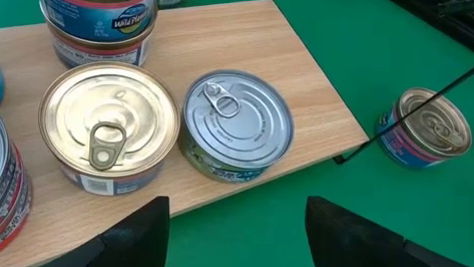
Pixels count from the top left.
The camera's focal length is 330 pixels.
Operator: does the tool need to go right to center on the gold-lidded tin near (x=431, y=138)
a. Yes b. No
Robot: a
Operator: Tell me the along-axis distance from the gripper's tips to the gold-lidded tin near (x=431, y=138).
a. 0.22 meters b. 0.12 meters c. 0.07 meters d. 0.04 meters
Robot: a
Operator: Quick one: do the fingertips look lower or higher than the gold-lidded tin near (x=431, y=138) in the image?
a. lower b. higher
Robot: a
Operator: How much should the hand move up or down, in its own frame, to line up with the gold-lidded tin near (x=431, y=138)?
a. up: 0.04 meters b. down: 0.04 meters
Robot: b
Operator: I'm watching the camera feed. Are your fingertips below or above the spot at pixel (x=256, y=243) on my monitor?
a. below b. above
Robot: b
